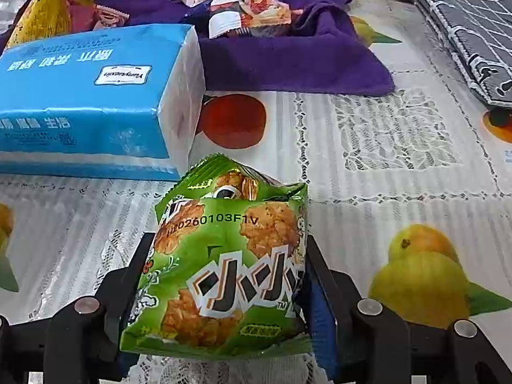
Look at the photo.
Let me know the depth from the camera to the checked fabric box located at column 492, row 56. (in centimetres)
Roughly 20.4 centimetres.

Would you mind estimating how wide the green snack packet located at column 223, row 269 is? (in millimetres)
Just about 43 millimetres.

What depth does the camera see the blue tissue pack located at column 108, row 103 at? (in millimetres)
The depth is 143 millimetres.

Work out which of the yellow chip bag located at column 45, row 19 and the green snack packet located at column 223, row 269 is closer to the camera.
The green snack packet is nearer the lens.

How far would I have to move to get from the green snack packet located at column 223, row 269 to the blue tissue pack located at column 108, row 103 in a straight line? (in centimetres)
Straight line: 10.0 centimetres.

